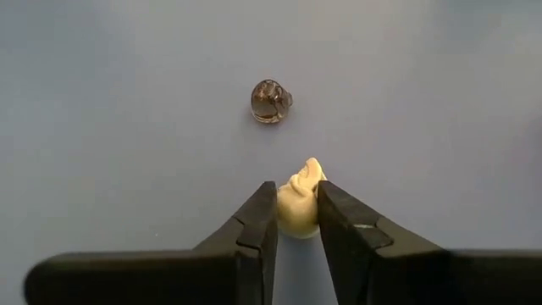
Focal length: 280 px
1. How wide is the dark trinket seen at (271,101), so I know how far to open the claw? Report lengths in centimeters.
2.1 centimeters.
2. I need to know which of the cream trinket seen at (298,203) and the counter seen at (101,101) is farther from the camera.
The counter.
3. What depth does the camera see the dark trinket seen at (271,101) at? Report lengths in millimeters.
131 millimeters.
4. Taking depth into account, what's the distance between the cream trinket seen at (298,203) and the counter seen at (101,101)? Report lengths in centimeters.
11.0 centimeters.
